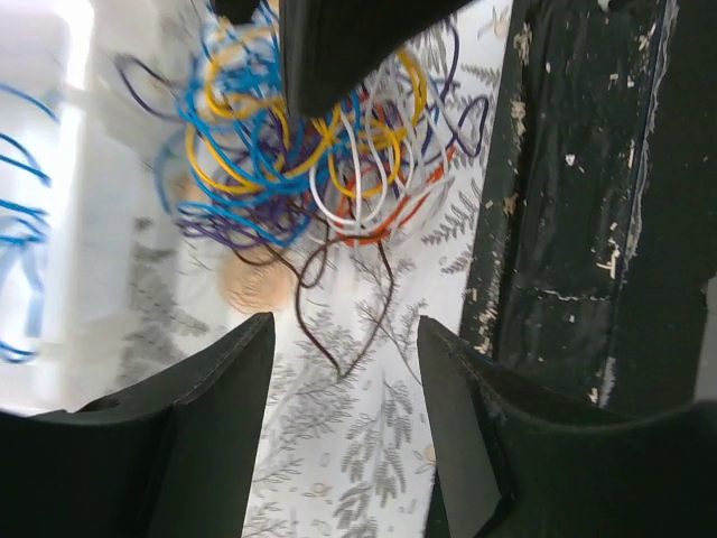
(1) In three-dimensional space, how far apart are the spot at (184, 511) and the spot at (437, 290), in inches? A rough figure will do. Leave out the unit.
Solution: 7
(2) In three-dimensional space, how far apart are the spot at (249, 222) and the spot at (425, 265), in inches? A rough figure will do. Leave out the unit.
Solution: 4
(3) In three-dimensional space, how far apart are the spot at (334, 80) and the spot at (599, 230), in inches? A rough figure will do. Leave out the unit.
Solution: 8
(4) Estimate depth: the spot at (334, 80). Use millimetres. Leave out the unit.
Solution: 102
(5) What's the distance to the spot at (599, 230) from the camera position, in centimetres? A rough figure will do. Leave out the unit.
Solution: 25
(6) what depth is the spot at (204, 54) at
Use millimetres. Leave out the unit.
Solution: 226
